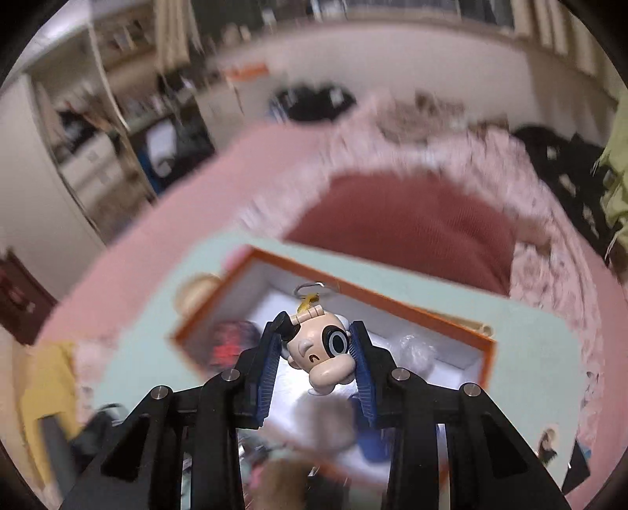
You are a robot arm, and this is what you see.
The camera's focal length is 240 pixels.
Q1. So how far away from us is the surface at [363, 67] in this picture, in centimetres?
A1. 89.9 cm

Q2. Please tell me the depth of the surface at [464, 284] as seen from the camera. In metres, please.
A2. 0.249 m

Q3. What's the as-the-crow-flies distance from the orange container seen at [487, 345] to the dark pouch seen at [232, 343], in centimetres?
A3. 22.5 cm

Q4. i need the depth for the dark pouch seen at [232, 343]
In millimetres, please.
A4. 217 mm

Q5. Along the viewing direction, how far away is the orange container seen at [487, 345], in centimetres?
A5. 15.3 cm

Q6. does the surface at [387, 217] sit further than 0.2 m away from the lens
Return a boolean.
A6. True

